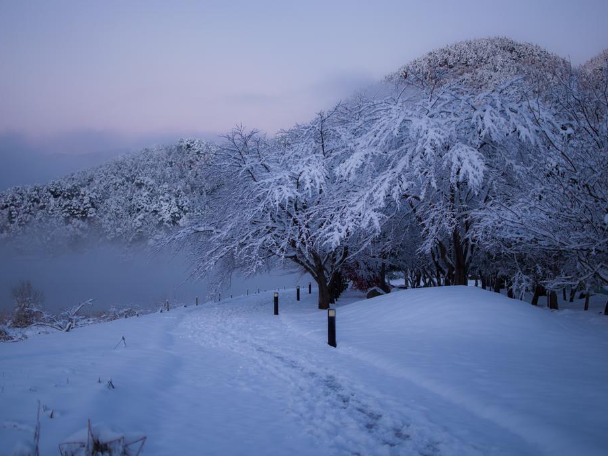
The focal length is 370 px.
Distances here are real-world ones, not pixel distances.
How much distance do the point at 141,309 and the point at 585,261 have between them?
29.6 meters

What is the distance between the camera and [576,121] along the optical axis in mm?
11117

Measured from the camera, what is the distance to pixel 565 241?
34.3 ft

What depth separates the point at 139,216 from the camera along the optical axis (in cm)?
6702

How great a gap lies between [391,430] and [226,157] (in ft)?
51.9

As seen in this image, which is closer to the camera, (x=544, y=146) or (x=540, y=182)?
(x=540, y=182)

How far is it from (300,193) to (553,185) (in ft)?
30.8

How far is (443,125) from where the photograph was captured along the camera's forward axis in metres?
13.7

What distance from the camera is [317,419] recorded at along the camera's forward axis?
4.52 metres

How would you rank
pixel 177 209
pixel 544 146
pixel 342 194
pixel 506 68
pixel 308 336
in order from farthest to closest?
pixel 177 209 > pixel 506 68 > pixel 342 194 > pixel 544 146 > pixel 308 336

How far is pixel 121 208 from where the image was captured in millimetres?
72703

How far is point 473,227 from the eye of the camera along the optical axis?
13.5 m

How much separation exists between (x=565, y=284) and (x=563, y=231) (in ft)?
9.91

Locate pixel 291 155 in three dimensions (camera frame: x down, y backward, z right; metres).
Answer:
(-3.50, -18.08, -0.62)

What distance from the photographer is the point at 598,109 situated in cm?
1151

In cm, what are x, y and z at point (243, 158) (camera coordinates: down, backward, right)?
(-338, -1806, -294)

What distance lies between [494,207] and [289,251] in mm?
9123

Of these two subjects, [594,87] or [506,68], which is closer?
[594,87]

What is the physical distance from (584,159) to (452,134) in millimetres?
4426

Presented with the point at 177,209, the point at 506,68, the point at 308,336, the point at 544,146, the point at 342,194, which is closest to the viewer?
the point at 308,336

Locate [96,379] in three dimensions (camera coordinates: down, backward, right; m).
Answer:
(2.12, -5.13, -2.91)

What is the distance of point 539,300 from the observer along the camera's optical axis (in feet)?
100

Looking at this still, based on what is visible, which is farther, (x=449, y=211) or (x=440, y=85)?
(x=440, y=85)
